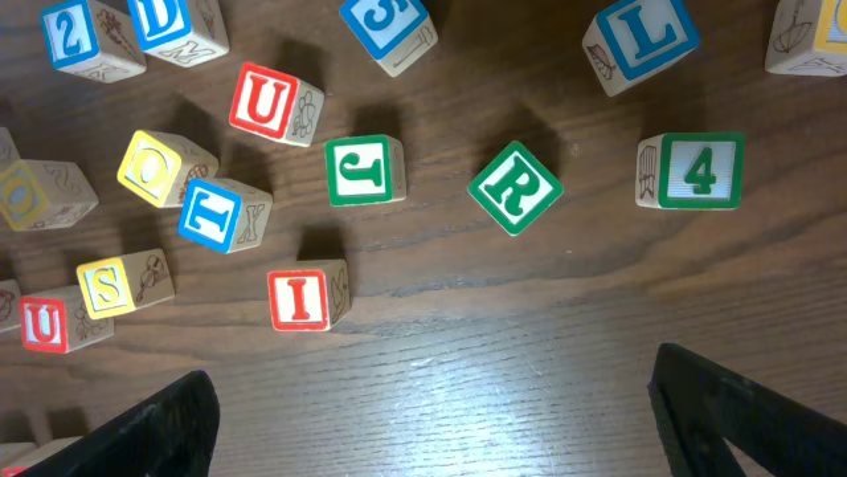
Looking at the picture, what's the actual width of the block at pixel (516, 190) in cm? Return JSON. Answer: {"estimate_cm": 2.9}
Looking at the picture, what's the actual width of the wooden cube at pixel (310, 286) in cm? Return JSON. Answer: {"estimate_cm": 4.0}
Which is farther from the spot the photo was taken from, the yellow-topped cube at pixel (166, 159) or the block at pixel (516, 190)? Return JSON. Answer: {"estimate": "yellow-topped cube"}
